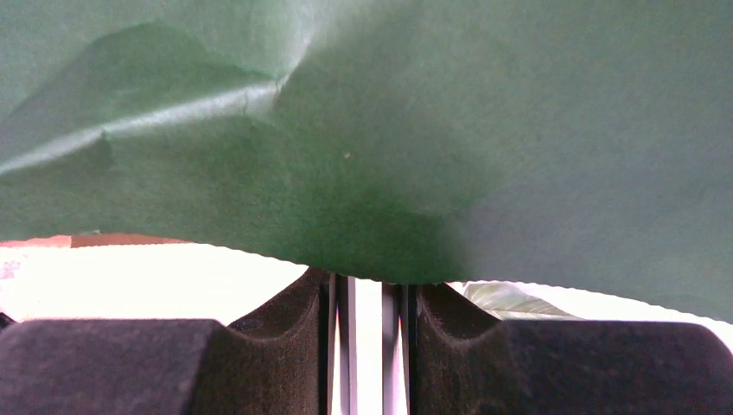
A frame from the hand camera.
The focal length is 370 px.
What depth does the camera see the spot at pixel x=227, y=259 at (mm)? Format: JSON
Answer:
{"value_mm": 255}
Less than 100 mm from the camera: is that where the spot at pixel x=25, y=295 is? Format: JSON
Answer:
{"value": false}
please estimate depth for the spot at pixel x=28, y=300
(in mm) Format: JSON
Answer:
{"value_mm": 289}
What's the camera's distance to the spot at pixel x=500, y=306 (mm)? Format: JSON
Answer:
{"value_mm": 228}
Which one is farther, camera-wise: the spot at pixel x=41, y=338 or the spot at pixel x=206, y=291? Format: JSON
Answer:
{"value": "spot at pixel x=206, y=291"}
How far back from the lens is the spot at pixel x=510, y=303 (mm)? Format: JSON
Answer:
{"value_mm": 226}
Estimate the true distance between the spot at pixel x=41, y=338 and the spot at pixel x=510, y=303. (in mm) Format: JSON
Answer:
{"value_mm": 228}
